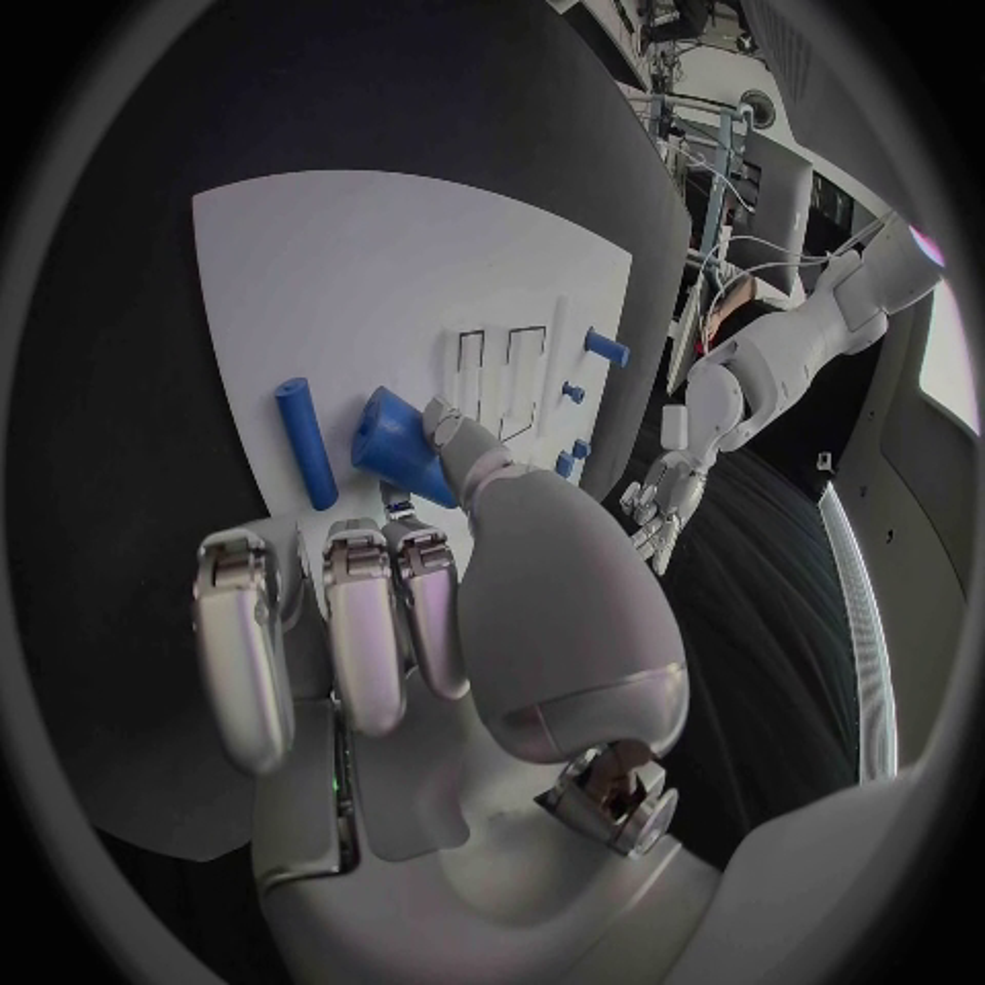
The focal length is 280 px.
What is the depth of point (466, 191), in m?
0.118
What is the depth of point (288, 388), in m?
0.096
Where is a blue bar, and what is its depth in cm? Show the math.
Pixel: (304, 440)
Opposite edges: (289, 382), (324, 508)
Apparent size = sqrt((324 - 289)^2 + (508 - 382)^2) = 131 px
True size: about 5.1 cm
Depth = focal length * true size / apparent size = 280 * 5.1 / 131 = 10.9 cm
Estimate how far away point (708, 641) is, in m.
0.699
